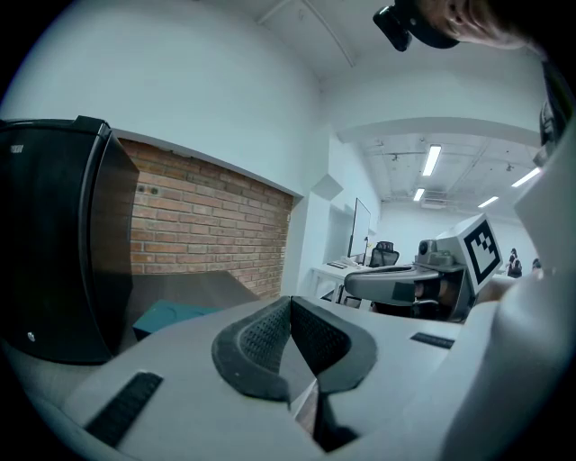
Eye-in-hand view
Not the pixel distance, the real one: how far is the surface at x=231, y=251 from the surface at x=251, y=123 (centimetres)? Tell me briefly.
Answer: Best guess: 87.4 cm.
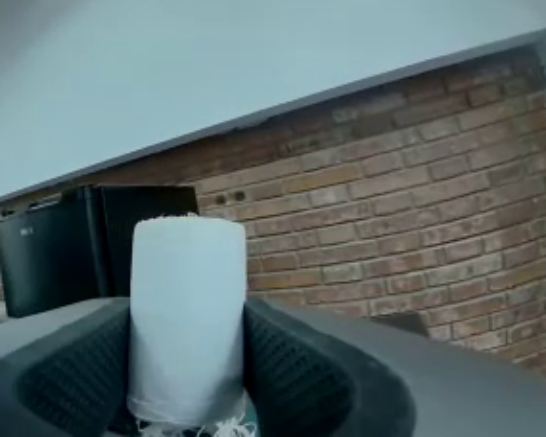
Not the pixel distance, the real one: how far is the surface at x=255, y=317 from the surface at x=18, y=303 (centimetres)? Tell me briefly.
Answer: Best guess: 75.3 cm.
